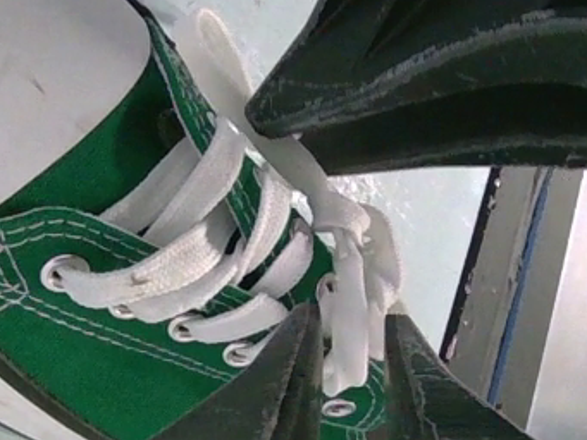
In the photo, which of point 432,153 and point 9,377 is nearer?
point 9,377

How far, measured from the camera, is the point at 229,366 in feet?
0.630

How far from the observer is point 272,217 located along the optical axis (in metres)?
0.179

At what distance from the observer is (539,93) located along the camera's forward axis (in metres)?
0.171

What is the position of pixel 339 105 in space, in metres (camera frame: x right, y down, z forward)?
(0.011, -0.027, 0.174)

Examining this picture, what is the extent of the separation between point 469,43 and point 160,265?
0.256 ft

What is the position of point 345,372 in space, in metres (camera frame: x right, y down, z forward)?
(0.014, 0.039, 0.188)

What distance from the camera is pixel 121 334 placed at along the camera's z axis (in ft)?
0.573

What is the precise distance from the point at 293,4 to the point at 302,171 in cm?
9.8

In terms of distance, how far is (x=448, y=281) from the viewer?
37.6cm

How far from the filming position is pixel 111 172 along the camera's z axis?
16.1 centimetres

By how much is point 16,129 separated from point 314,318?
6.7 cm

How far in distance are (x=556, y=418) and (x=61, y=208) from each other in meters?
0.442

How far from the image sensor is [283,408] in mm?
93

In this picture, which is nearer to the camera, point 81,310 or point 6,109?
point 6,109

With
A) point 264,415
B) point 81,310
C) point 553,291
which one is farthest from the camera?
point 553,291

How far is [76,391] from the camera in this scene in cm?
17.3

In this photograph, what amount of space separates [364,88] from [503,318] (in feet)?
0.955

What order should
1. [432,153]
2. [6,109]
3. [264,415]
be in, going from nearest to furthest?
[264,415]
[6,109]
[432,153]

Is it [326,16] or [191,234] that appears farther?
[326,16]

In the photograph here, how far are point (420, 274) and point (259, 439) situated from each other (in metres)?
0.279

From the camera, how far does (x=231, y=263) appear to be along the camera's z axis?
0.568 feet

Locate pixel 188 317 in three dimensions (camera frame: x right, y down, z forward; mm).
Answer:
(-24, 23, 176)
